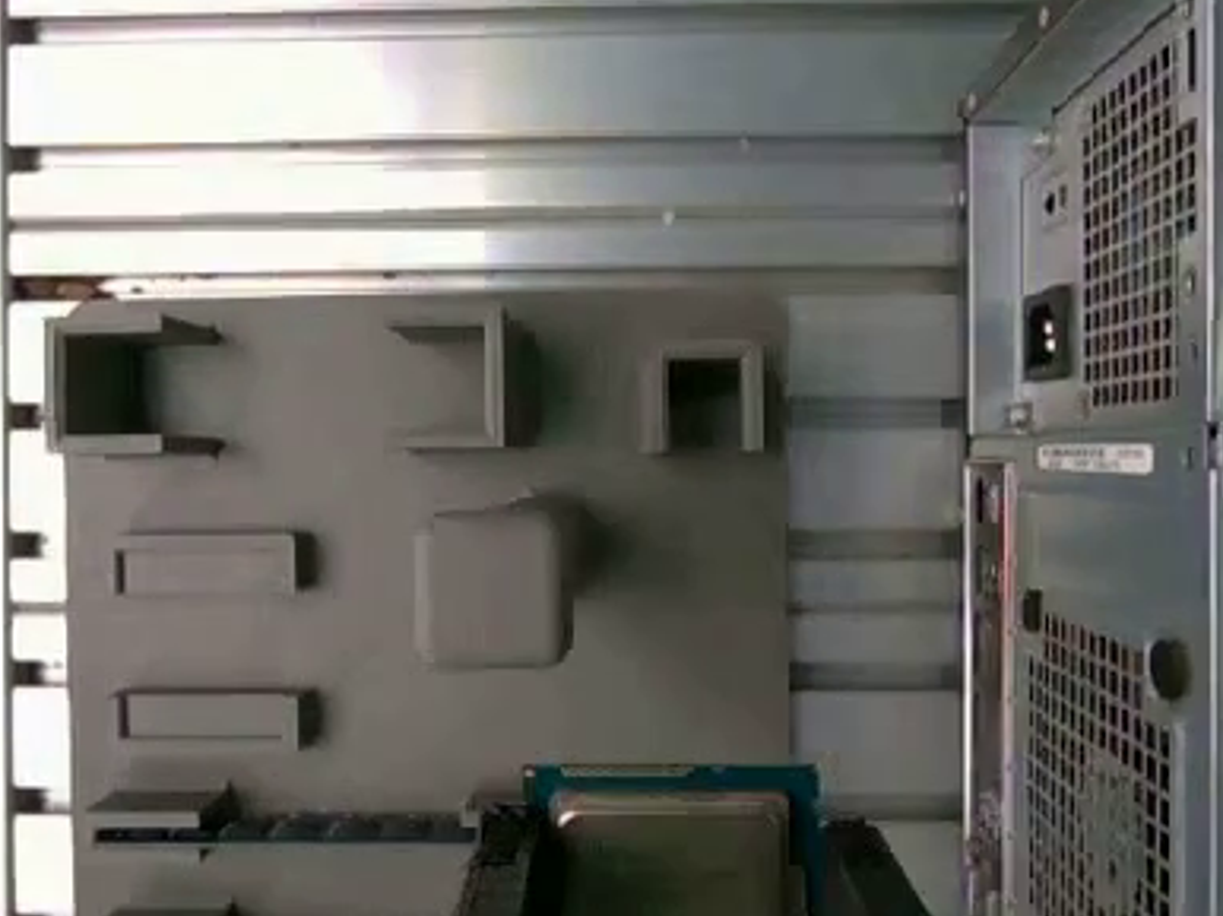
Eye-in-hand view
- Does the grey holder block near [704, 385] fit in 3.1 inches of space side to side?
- Yes.
